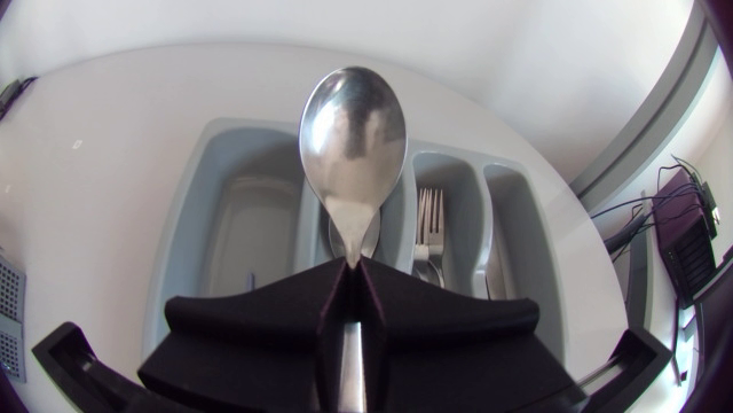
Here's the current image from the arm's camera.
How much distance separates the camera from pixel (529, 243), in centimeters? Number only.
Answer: 19.1
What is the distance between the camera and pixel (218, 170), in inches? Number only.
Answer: 7.2
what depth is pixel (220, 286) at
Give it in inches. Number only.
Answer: 6.3
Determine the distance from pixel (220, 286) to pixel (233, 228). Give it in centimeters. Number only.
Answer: 4.7
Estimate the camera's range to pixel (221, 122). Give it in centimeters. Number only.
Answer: 17.1
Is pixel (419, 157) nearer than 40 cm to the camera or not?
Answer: Yes
